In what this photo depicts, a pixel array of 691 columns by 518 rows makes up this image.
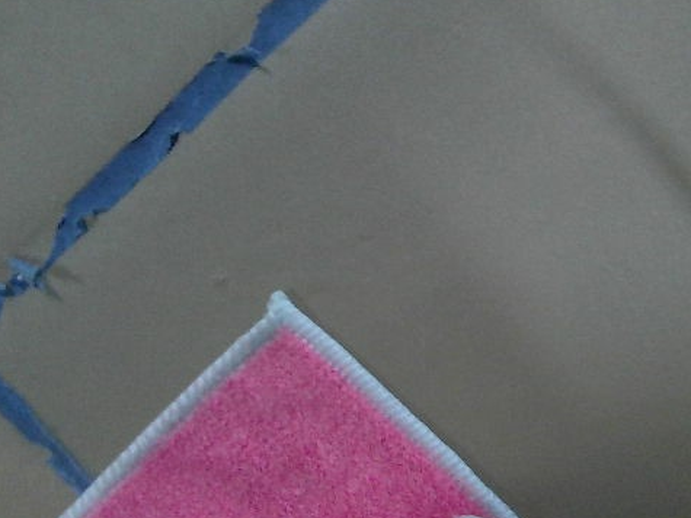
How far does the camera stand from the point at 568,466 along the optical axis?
196 mm

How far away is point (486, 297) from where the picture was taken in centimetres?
19.3

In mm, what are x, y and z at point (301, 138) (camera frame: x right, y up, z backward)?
(-12, 34, -194)

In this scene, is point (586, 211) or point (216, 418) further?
point (216, 418)

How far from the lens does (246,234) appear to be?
0.201 m

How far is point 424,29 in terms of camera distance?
185 mm

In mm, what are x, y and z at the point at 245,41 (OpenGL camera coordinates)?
(-28, 61, -193)

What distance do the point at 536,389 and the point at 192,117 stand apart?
0.418 feet

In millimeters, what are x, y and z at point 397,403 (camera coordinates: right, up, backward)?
(16, -43, -200)

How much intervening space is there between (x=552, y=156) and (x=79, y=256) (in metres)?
0.143

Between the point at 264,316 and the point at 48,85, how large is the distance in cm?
9.2

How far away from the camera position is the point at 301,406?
20.4cm

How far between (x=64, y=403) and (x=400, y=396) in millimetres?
107

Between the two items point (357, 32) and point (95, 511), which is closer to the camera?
point (357, 32)

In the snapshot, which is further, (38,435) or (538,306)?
(38,435)

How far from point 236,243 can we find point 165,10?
0.068m

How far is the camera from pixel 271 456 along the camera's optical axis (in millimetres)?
208

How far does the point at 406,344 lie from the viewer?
0.198 meters

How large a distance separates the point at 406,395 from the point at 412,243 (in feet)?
0.150

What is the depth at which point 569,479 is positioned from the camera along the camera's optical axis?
0.196 metres

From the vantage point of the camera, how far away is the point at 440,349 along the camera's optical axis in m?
0.197
